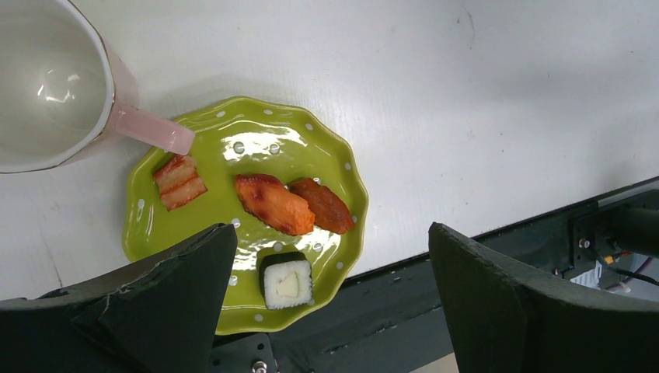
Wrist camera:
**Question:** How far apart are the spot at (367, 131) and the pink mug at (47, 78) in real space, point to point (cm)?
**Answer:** Close to 24.5 cm.

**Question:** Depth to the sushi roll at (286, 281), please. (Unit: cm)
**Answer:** It's roughly 28.0 cm from the lens.

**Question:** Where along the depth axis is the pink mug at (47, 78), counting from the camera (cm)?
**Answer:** About 22.2 cm.

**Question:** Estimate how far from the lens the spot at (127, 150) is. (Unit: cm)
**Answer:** Looks like 25.4 cm.

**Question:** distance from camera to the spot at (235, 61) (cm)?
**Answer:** It's about 27.2 cm away.

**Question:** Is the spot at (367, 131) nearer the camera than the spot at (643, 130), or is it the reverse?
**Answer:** The spot at (367, 131) is nearer.

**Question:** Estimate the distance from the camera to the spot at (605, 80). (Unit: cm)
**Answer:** The spot at (605, 80) sits about 42.9 cm away.

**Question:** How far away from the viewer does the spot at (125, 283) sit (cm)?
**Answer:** The depth is 8.0 cm.

